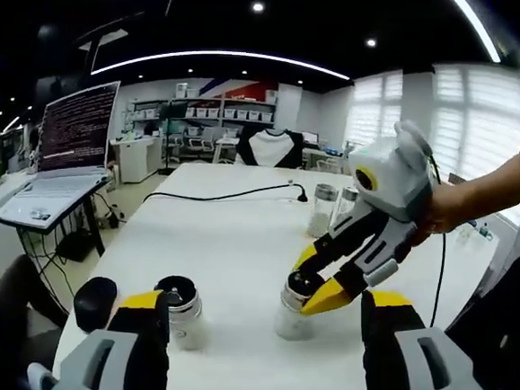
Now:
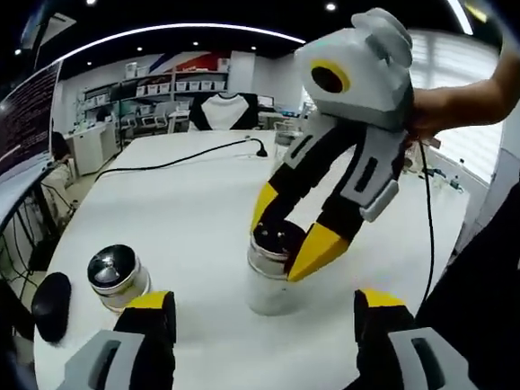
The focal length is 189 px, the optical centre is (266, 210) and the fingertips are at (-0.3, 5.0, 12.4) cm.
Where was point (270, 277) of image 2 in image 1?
[294, 311]
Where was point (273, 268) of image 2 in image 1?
[297, 305]
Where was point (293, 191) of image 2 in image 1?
[328, 254]
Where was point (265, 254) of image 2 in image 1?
[292, 294]
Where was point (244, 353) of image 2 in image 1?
[263, 365]
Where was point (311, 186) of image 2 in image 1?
[343, 254]
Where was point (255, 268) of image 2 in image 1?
[286, 304]
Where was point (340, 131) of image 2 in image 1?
[373, 216]
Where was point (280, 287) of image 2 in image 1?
[302, 320]
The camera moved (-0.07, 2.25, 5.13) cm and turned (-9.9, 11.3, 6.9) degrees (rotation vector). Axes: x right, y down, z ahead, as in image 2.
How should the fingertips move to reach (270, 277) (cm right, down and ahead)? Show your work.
Same point in image 1: (294, 311)
Lens distortion: too large to triangulate
Depth by eye ~ 13.8 cm
Right of the camera ~ 0.3 cm
Down from the camera ~ 5.1 cm
Offset = (right, down, depth) - fingertips = (0.3, 5.1, 13.8) - (-0.3, 5.0, 12.4) = (0.6, 0.1, 1.4) cm
Would closing now pinch that exact spot? maybe
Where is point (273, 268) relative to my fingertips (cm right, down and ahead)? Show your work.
Same point in image 1: (297, 305)
Lens distortion: too large to triangulate
Depth by eye ~ 13.3 cm
Right of the camera = (x - centre x) * depth / focal length = (273 - 266) * 13.3 / 189 = 0.5 cm
Down from the camera = (y - centre y) * depth / focal length = (268 - 210) * 13.3 / 189 = 4.1 cm
Offset = (right, down, depth) - fingertips = (0.5, 4.1, 13.3) - (-0.3, 5.0, 12.4) = (0.8, -0.9, 0.9) cm
Would closing now pinch that exact spot? maybe
